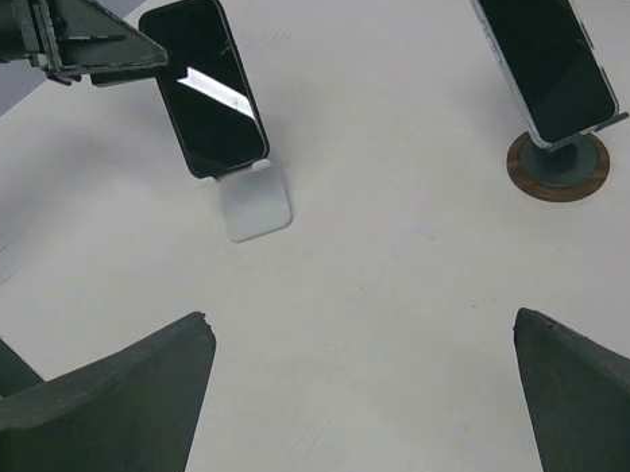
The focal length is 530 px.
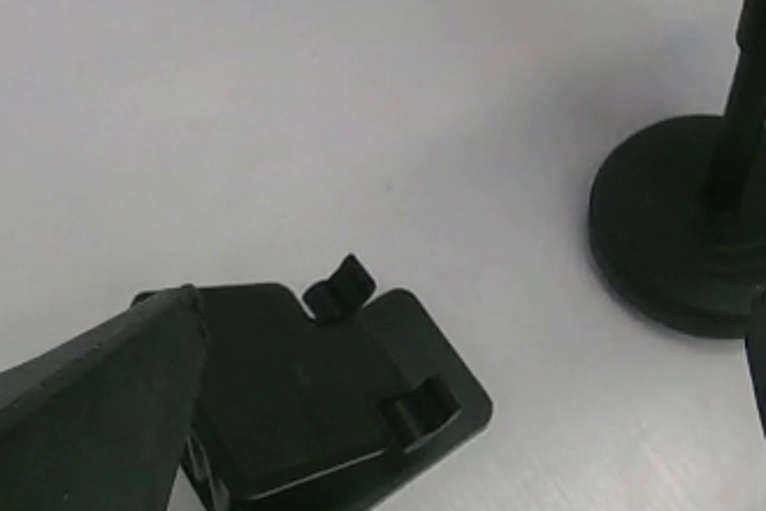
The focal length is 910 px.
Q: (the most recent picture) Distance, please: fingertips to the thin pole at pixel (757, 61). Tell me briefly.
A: roughly 20.2 cm
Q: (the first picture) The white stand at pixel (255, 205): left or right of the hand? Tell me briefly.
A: Left, that's it.
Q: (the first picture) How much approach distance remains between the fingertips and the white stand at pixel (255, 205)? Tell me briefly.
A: About 30.5 cm, forward only.
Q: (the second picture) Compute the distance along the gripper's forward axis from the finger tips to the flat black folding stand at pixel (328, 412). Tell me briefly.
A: Roughly 4.5 cm ahead of the tips.
